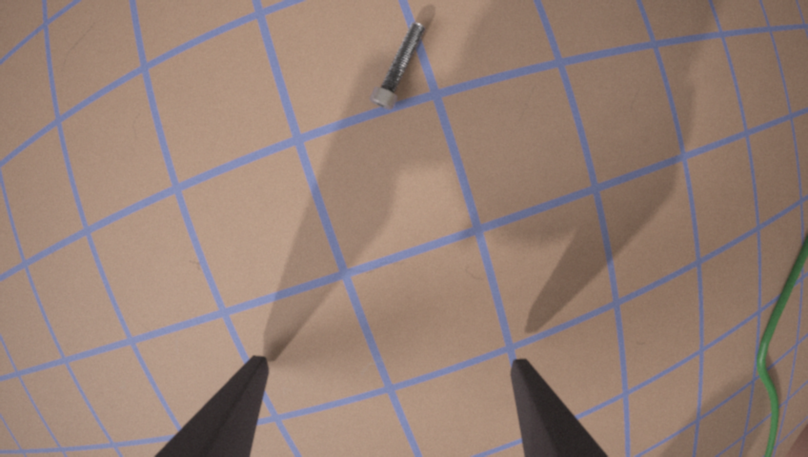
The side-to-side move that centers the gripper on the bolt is 0.3 cm to the right.
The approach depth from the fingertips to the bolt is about 2.2 cm.
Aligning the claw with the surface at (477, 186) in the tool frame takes 2.3 cm to the right and 4.4 cm up.
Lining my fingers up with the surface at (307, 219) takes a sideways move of 2.0 cm to the left.
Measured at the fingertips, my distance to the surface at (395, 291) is 2.1 cm.
